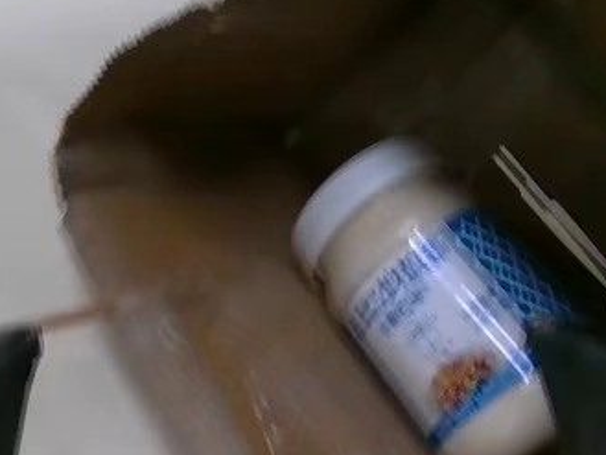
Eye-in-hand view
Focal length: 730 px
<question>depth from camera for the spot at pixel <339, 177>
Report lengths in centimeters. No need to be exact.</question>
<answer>Approx. 21 centimeters.</answer>
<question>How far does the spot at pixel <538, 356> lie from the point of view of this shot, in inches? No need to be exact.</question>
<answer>Approx. 4 inches.</answer>
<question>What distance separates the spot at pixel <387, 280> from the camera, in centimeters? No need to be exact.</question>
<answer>Approx. 20 centimeters.</answer>
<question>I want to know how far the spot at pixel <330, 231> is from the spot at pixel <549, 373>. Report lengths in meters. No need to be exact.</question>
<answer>Approx. 0.12 meters.</answer>
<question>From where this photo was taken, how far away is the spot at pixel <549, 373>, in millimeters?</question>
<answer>Approx. 96 millimeters.</answer>
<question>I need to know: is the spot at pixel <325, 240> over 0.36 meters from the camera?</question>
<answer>No.</answer>
